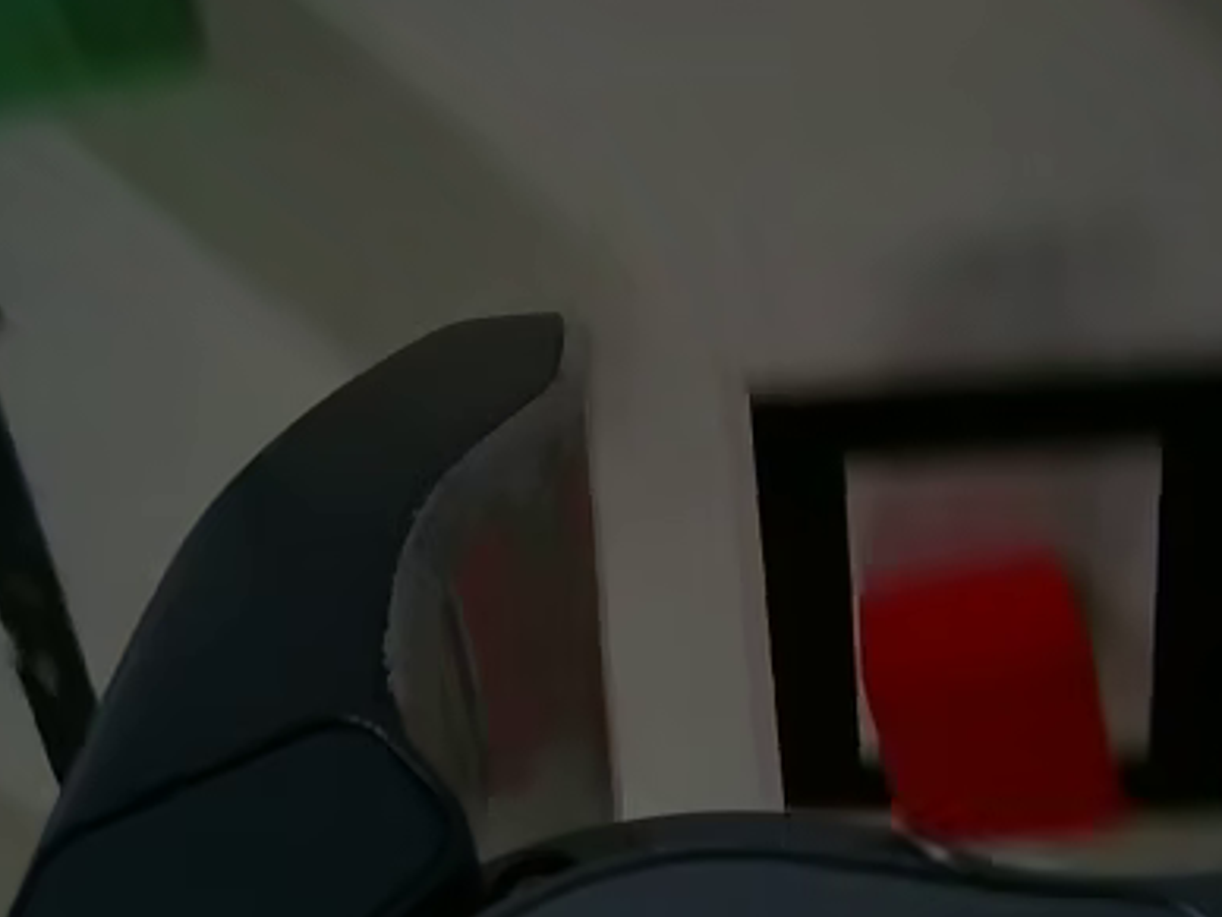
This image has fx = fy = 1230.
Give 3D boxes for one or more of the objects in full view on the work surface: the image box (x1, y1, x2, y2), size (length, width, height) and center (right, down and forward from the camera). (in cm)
- red cube: [860, 551, 1124, 838]; [4.1, 3.8, 4.5]; [7.3, 4.6, 24.5] cm

